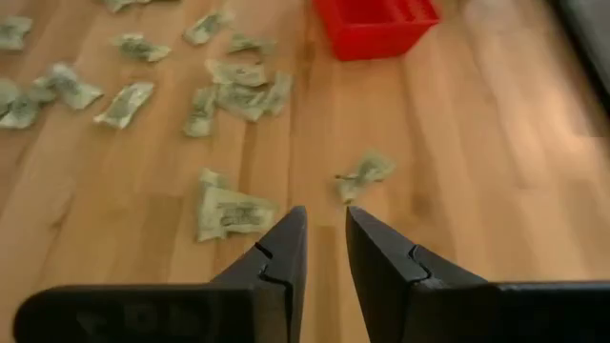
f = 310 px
[INFO] lens-to-spot at pixel [516, 136] distance: 32.7 cm
[INFO] the spot at pixel [447, 312] vs the spot at pixel [214, 114] nearer: the spot at pixel [447, 312]
[INFO] the spot at pixel [579, 263] observed depth: 27.0 cm
